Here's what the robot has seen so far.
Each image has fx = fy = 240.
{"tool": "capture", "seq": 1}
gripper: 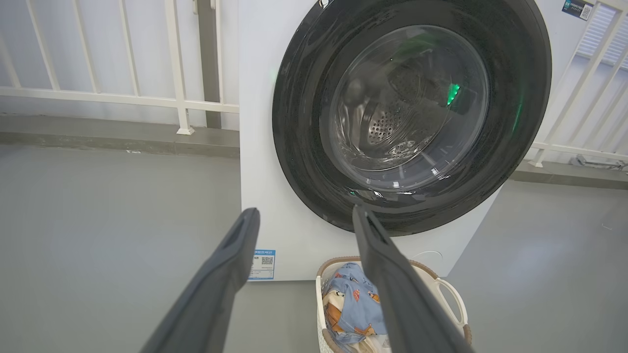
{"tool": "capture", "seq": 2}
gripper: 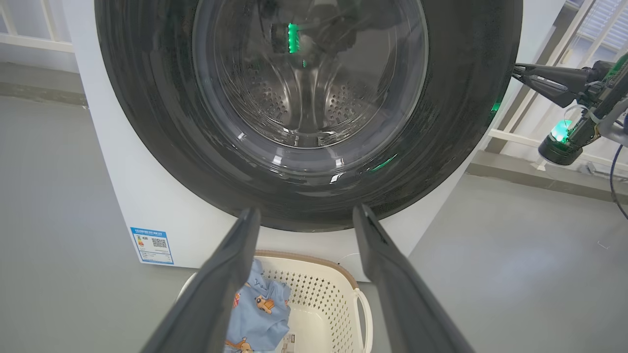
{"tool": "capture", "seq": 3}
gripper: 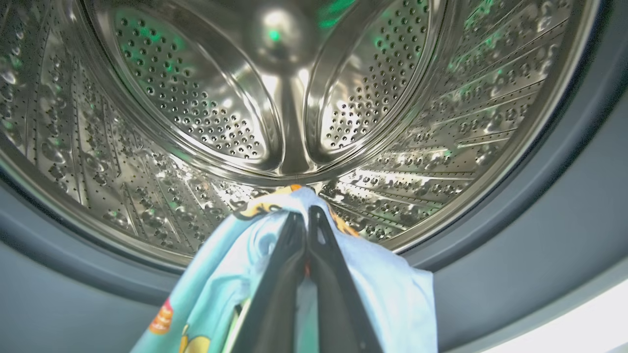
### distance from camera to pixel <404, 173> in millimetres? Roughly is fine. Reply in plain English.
It's 369 millimetres away.

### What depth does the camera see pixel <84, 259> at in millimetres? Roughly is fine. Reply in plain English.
Close to 136 millimetres.

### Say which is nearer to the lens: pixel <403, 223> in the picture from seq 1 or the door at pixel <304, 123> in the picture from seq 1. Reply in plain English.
the door at pixel <304, 123> in the picture from seq 1

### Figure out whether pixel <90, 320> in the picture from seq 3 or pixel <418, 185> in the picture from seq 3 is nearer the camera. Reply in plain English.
pixel <90, 320> in the picture from seq 3

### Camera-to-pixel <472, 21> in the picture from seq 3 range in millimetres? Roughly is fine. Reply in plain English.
I'd estimate 290 millimetres.

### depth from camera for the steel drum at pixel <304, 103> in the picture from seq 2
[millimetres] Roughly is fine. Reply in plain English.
Around 370 millimetres.

